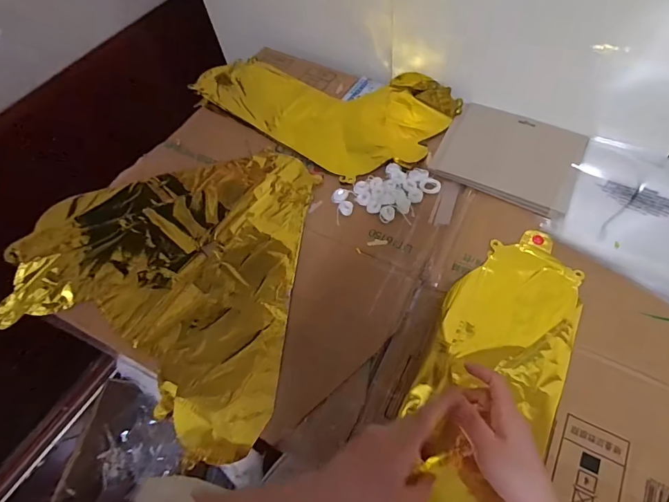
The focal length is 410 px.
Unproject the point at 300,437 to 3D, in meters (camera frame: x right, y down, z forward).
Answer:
(-0.035, 0.202, 0.446)

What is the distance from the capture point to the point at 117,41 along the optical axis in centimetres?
88.8

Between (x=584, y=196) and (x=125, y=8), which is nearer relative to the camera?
(x=584, y=196)

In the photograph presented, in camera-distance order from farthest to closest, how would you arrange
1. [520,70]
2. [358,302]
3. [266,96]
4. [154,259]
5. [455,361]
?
[266,96], [520,70], [154,259], [358,302], [455,361]

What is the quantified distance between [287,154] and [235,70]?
0.249m

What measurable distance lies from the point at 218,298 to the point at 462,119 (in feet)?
1.491

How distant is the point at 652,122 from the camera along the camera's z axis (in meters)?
0.555

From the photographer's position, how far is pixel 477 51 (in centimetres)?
62.9

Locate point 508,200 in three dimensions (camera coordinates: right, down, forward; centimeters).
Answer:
(25.0, -7.3, 55.8)

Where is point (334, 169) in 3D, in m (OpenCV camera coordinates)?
(0.002, -0.124, 0.615)

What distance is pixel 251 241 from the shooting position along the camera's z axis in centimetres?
56.3

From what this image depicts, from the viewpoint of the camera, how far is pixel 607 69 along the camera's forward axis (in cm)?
56.4

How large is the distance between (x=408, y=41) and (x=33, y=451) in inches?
57.95

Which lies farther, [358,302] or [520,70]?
[520,70]

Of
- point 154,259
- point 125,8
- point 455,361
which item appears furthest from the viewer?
point 125,8

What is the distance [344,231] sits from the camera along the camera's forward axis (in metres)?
0.560

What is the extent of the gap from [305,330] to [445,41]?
0.495 meters

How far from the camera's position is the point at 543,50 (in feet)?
1.954

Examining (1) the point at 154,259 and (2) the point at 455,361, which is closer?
(2) the point at 455,361

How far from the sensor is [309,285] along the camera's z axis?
524mm

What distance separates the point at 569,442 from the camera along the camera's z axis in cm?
40.6

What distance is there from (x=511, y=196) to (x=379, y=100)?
0.285 meters

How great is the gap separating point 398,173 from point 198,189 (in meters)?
0.299
